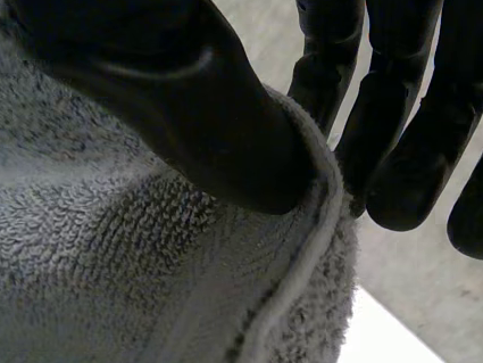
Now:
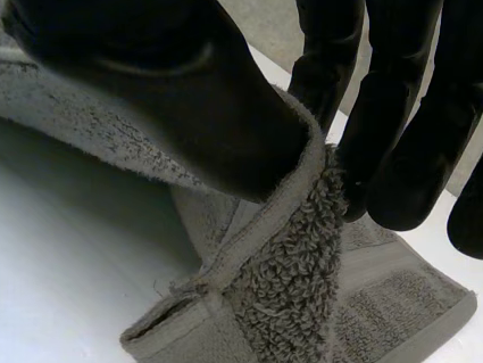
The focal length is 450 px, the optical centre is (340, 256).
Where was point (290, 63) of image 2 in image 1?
hidden
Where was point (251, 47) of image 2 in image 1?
hidden
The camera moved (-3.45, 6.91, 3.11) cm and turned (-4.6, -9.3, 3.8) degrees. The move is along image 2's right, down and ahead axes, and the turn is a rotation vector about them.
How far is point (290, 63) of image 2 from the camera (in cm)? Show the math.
In image 1: hidden, so can't triangulate
Depth by eye ≈ 75.3 cm
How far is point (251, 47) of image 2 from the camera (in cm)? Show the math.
In image 1: hidden, so can't triangulate
Depth by eye ≈ 77.3 cm
